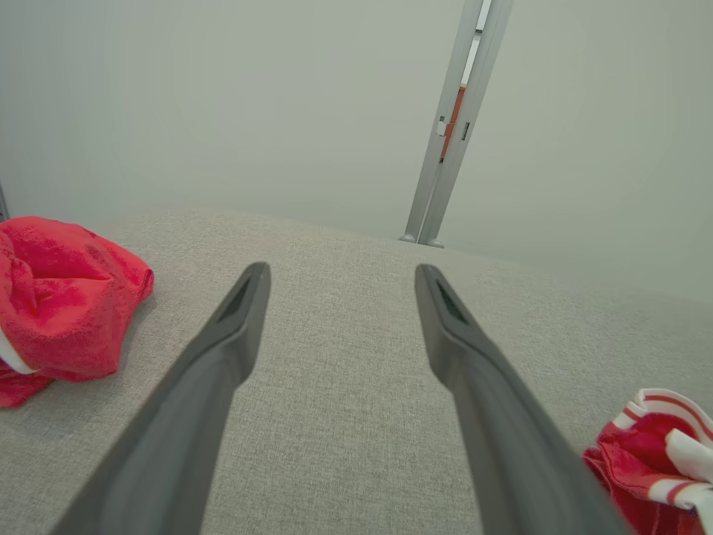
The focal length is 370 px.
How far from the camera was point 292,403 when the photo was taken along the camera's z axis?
24.4 cm

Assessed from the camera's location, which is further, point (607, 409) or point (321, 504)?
point (607, 409)

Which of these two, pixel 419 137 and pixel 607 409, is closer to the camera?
pixel 607 409

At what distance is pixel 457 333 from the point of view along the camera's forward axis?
83 millimetres

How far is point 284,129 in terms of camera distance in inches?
29.11

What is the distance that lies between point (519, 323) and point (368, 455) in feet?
0.71

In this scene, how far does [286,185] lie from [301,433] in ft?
2.13

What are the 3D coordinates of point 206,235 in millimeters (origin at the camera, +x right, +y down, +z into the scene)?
(-178, -38, 419)

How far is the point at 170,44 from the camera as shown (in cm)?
65.9

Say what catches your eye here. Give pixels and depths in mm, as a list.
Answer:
- jersey (674, 469): 199 mm

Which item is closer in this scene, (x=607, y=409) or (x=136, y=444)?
(x=136, y=444)

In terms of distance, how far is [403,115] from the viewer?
0.72 metres

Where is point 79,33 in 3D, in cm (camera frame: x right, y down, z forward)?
(-54.5, -46.4, 64.3)

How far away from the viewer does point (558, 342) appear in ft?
1.16

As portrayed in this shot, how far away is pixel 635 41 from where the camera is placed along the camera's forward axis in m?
0.65

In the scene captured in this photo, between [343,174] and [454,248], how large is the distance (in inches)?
12.34

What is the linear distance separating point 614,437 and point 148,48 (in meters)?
0.89

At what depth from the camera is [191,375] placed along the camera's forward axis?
6.5 cm
